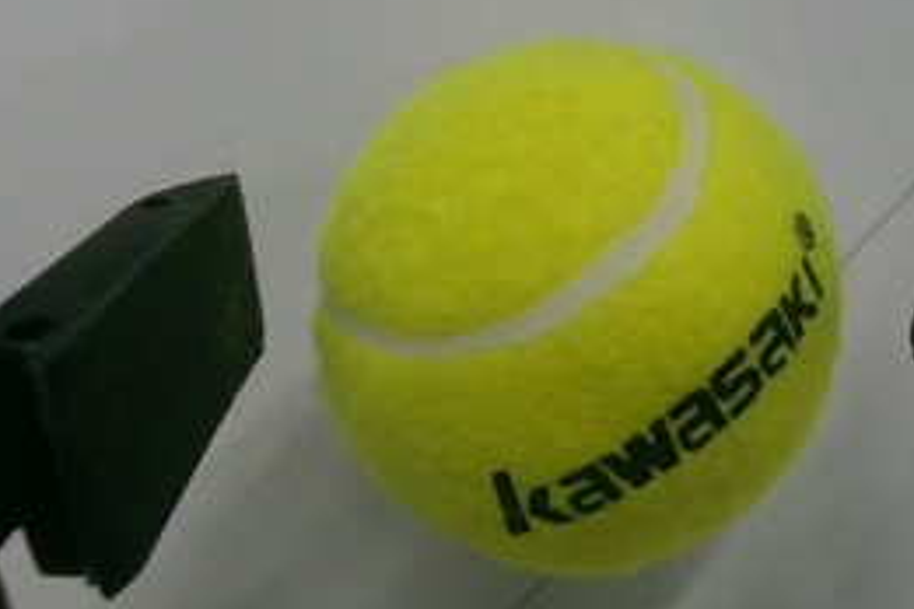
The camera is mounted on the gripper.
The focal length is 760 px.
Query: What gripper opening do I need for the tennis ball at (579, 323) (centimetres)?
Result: About 5.7 centimetres.
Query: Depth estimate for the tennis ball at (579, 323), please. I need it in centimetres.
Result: Around 7.1 centimetres.
